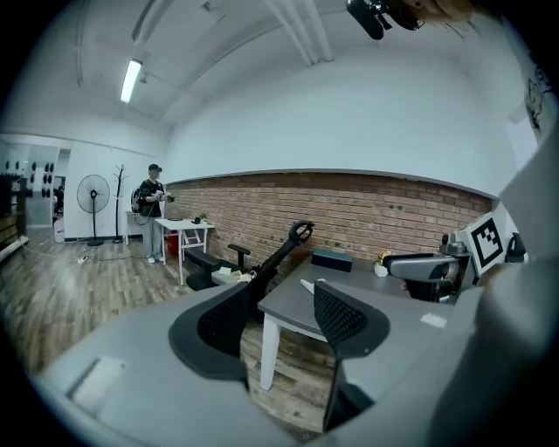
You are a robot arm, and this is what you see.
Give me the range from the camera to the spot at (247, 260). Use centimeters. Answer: about 142.5 centimeters
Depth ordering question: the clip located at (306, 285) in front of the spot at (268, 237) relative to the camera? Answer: yes
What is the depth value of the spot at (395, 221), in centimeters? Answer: about 82.5 centimeters
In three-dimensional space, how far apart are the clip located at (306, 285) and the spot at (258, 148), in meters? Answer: about 1.250 meters
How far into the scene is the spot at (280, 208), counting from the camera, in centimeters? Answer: about 124.4 centimeters
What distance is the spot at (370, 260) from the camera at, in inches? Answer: about 35.6 inches
